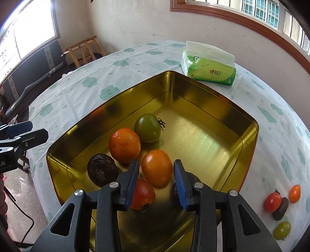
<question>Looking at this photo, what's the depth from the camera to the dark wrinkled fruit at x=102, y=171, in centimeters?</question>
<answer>11.5</answer>
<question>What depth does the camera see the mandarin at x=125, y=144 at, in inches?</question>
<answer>5.0</answer>
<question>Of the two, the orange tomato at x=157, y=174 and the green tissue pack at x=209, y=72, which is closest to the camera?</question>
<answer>orange tomato</answer>
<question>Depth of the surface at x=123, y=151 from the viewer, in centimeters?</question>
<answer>12.7</answer>
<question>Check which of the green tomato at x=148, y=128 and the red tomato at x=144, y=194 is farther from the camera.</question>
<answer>green tomato</answer>
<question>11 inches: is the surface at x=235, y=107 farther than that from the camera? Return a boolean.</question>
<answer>false</answer>
